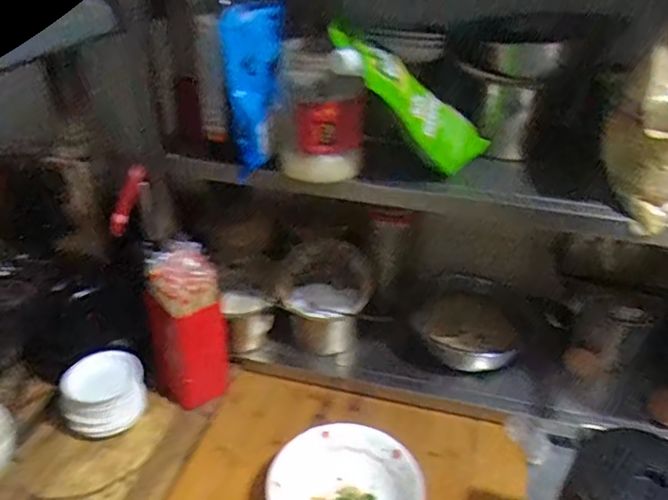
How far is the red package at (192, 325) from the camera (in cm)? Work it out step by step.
Opposite edges: (173, 240), (200, 405)
Real size ~ 23.6 cm
Apparent size = sqrt((200 - 173)**2 + (405 - 240)**2) = 167 px
Focal length ~ 580 px
Distance from the camera = focal length * real size / apparent size = 580 * 23.6 / 167 = 82.0 cm
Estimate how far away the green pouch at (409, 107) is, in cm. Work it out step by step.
Opposite edges: (327, 28), (475, 158)
Real size ~ 22.6 cm
Apparent size = sqrt((475 - 327)**2 + (158 - 28)**2) = 197 px
Distance from the camera = focal length * real size / apparent size = 580 * 22.6 / 197 = 66.5 cm
